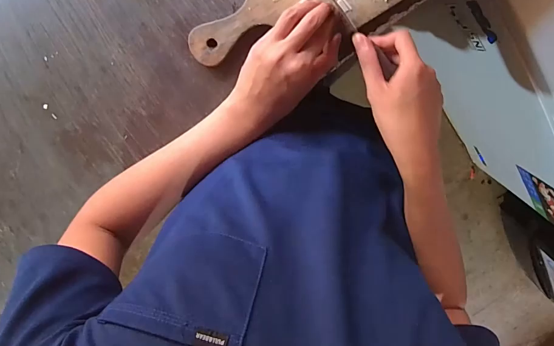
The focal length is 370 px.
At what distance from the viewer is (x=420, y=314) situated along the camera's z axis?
0.258 m

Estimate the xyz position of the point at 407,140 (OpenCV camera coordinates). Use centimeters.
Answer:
(12.5, -2.8, 34.4)

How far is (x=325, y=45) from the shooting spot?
0.393m

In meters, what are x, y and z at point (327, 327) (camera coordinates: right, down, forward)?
(0.033, 0.104, 0.233)

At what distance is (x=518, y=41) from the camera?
52.4cm

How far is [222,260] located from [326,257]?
7.9 cm

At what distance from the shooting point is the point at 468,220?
1.554 m

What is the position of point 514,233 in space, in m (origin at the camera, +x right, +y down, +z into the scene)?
(1.051, 0.329, 1.422)

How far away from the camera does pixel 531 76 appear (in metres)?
0.555

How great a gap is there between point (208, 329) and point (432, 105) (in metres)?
0.288

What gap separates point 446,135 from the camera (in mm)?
1385

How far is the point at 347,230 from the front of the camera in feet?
1.025

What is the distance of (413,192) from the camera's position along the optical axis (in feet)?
1.188

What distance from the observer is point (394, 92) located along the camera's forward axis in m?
0.343
